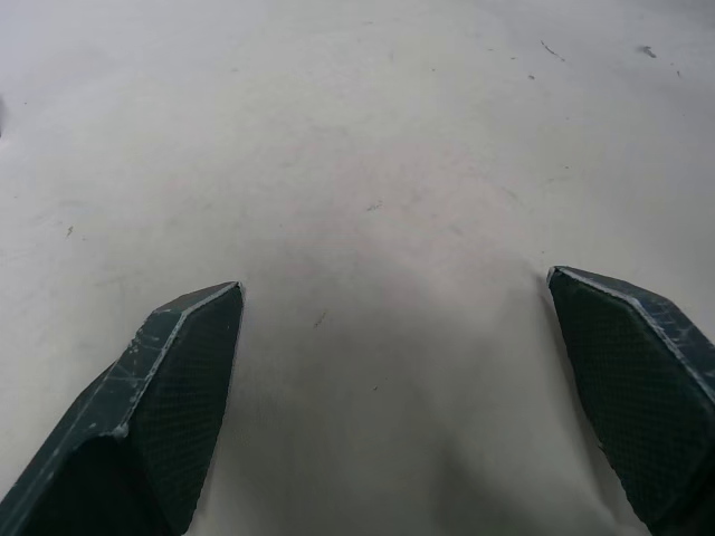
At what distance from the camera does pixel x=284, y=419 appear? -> 90 mm.
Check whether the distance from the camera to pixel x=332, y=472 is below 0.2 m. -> Yep.
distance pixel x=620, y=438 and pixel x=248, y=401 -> 69 mm.
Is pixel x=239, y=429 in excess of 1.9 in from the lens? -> Yep.
